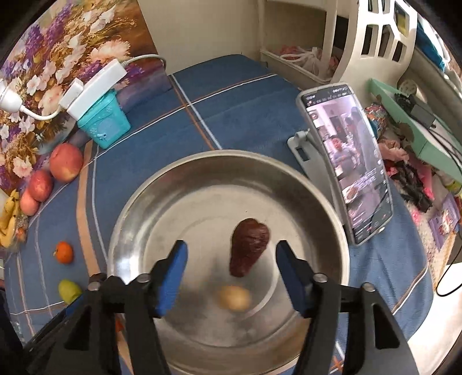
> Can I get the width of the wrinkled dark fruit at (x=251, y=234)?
I'd say 0.029 metres.
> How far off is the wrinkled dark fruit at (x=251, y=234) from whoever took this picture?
Close to 0.150 metres.
